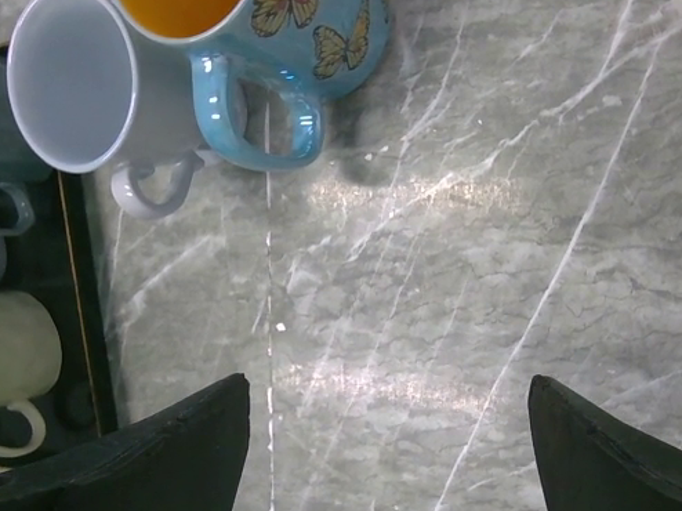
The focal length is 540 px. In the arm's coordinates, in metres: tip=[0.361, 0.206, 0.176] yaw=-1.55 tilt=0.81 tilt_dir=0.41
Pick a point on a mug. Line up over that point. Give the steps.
Mug: pixel (101, 95)
Where the gripper would land: (511, 317)
Offset right in the picture ~ -0.216 m
Offset up in the picture ~ 0.122 m
Picture right, in the arm's axes = (cos(yaw), sin(yaw)) = (cos(-1.55), sin(-1.55)) = (0.021, -1.000)
Picture up, in the arm's axes = (-sin(yaw), cos(yaw)) = (1.000, 0.021)
Move = offset right * picture right + offset up * picture up = -0.216 * (0.021, -1.000) + 0.122 * (1.000, 0.021) = (0.117, 0.219) m
New position = tip + move = (0.361, 0.206) + (0.117, 0.219) = (0.478, 0.425) m
Length of the move = sqrt(0.117**2 + 0.219**2) = 0.248 m
Lined up before moving (within 0.02 m)? 0.248 >= 0.02, so no
